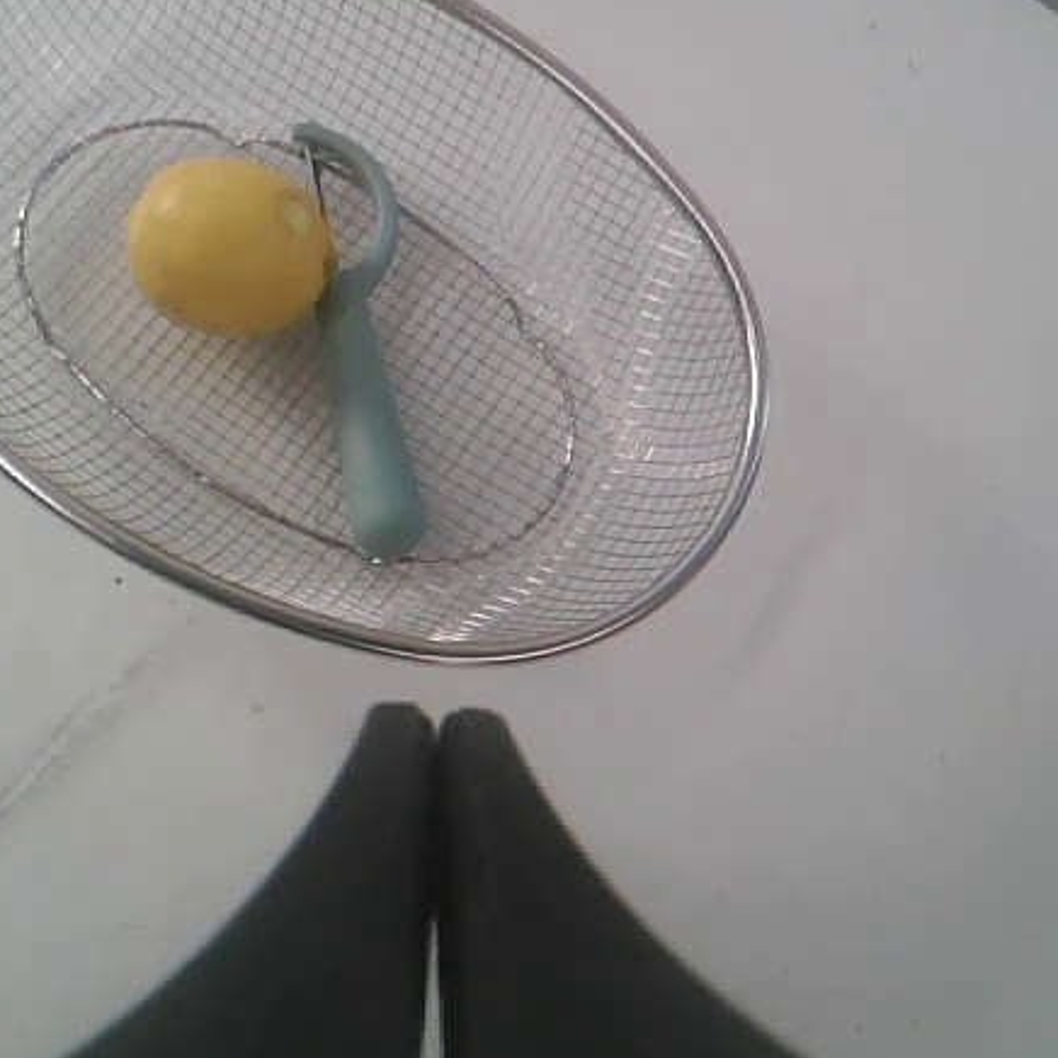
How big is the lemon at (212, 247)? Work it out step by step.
Physical size: about 6.3 cm
Opposite edges: (129, 247), (331, 247)
Size in pixels = 331 - 129 = 202 px
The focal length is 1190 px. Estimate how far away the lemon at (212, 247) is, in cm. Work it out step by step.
Distance from the camera = focal length * physical size / size in pixels = 1190 * 6.3 / 202 = 37.1 cm
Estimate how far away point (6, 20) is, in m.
0.443
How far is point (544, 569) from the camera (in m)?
0.399
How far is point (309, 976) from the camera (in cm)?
7.2
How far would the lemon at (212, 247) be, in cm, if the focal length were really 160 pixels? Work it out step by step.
Distance from the camera = focal length * physical size / size in pixels = 160 * 6.3 / 202 = 5.0 cm
